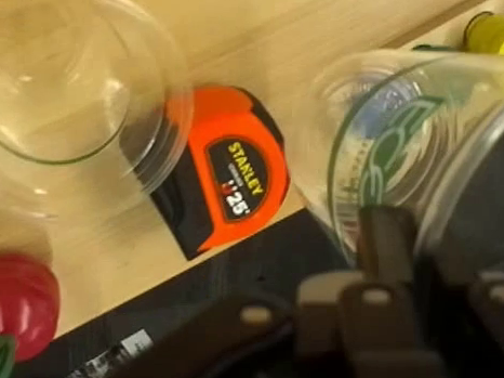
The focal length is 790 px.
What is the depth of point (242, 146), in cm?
40.6
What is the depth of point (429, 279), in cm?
14.7
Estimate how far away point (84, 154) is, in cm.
42.7
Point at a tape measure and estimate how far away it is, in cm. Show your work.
Location: (219, 198)
Edges: (191, 258), (258, 101)
Apparent span = sqrt((258 - 191)**2 + (258 - 101)**2) = 171 px
Actual span ~ 8.9 cm
Depth = focal length * actual span / apparent span = 790 * 8.9 / 171 = 41.1 cm
